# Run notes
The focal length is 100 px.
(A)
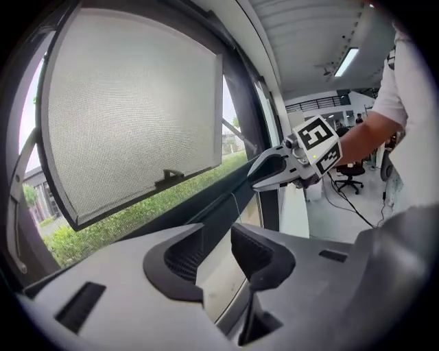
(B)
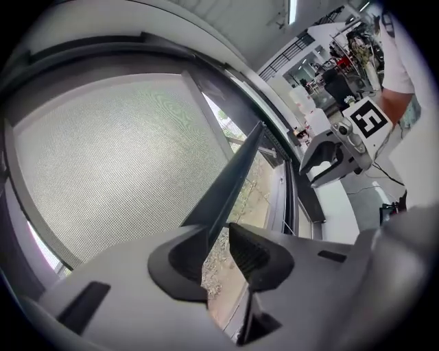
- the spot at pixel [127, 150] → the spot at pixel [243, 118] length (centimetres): 52.6
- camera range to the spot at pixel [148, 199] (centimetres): 28.3
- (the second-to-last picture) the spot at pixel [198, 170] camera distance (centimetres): 58.7
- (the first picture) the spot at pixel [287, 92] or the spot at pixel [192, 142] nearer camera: spot at pixel [192, 142]
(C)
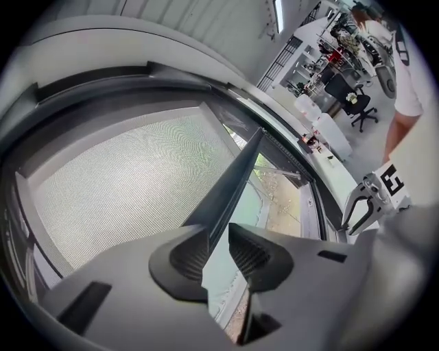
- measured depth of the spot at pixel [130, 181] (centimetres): 23.0
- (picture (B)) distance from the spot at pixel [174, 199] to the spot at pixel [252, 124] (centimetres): 50.5
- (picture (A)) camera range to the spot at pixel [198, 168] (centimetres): 59.0
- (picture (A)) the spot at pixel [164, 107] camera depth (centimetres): 35.6
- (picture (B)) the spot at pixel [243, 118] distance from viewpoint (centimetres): 49.9
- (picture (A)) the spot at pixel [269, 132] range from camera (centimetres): 54.8
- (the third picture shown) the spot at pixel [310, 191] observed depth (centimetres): 42.3
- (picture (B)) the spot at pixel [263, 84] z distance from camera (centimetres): 202.2
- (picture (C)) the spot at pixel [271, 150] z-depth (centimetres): 51.5
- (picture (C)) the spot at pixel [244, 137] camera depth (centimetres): 57.1
